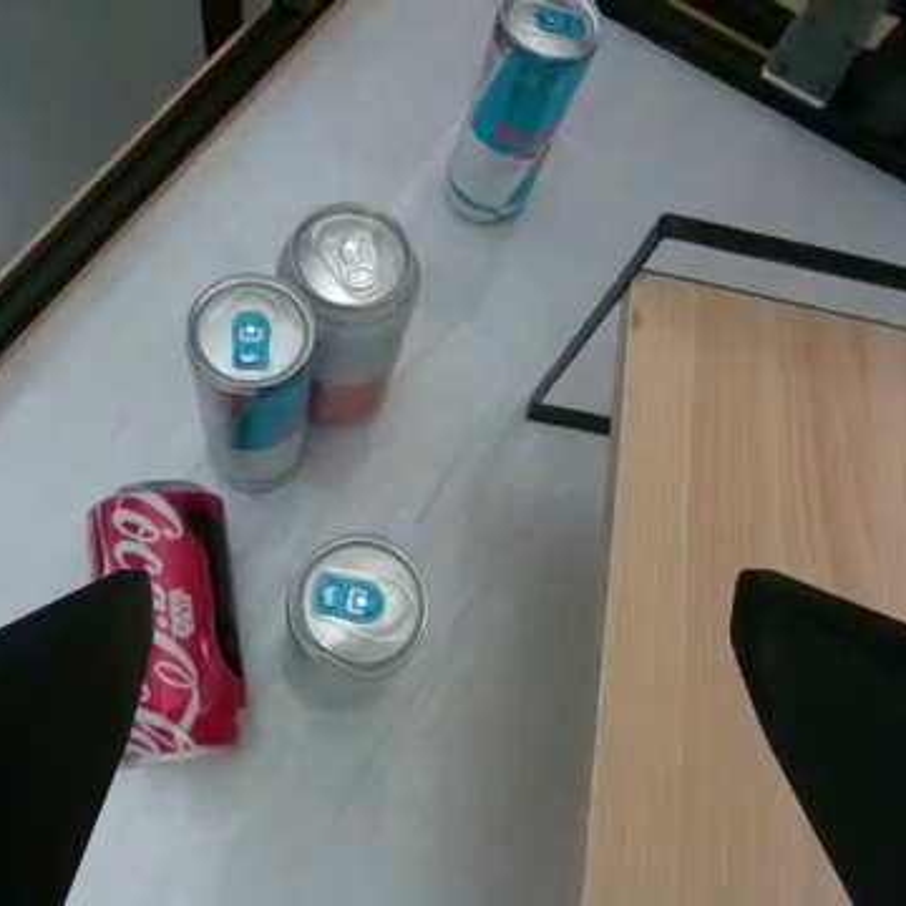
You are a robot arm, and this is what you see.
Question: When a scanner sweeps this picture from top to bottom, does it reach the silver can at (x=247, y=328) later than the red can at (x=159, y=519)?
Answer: no

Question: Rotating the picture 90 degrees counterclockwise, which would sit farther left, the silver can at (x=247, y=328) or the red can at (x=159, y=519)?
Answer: the silver can

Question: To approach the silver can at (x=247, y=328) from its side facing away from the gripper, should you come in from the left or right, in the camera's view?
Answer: left

